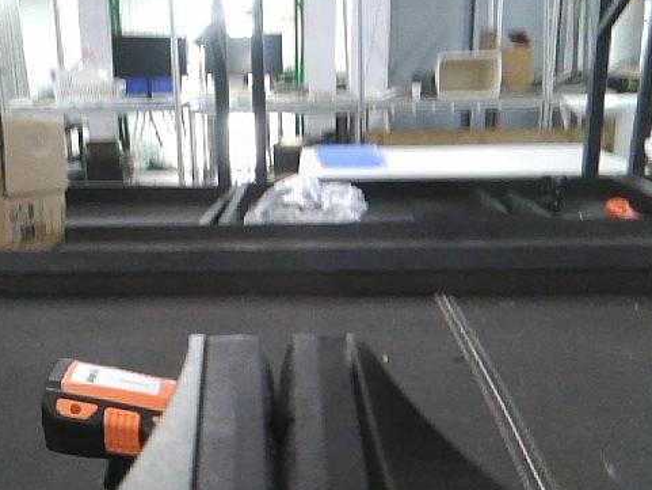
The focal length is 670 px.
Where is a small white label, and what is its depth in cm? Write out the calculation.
Position in the image: (88, 373)
Opposite edges: (73, 371), (158, 385)
Apparent size = √((158 - 73)² + (385 - 371)²) = 86 px
Physical size ≈ 5.4 cm
Depth = focal length · physical size / apparent size = 670 · 5.4 / 86 = 42.1 cm
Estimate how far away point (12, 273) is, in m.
1.07
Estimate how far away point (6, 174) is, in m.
1.07
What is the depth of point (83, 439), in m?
0.41
